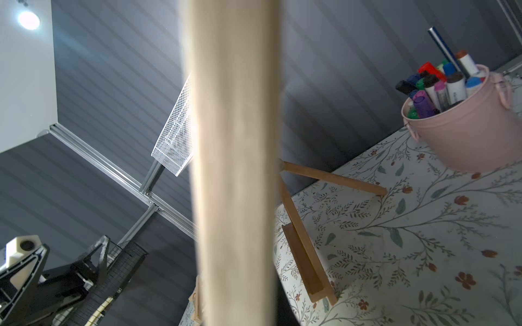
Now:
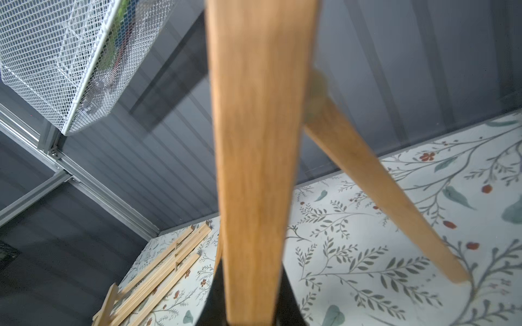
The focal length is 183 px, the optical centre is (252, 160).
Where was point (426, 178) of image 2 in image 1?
[372, 164]
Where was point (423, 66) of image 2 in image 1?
[359, 108]
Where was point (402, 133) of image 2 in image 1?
[363, 141]
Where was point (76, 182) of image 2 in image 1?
[161, 211]
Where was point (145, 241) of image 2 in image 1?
hidden
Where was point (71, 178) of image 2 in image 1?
[158, 208]
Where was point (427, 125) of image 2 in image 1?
[375, 135]
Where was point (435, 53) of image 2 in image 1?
[362, 101]
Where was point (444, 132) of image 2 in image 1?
[385, 136]
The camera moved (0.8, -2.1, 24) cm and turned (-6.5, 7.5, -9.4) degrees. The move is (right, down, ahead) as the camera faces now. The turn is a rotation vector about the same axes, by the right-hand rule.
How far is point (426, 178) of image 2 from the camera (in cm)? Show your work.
Same point in image 1: (372, 164)
Lens distortion: small
Corrected for the turn = (372, 164) rotated by (6.5, -7.5, 9.4) degrees = (340, 160)
Shift in x = 340 - 426 = -86 px
Pixels from centre = 340 - 252 = 88 px
Depth = (focal length * move right - pixels from centre * move ahead) / shift = (183 * 0.8 - 88 * 24) / (-86) = (146.4 - 2112) / (-86) = -1965.6 / (-86) = 22.9 cm
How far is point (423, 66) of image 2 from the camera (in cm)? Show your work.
Same point in image 1: (359, 108)
Lens distortion: small, but non-square pixels can throw off triangulation
Depth by eye ~ 23.2 cm
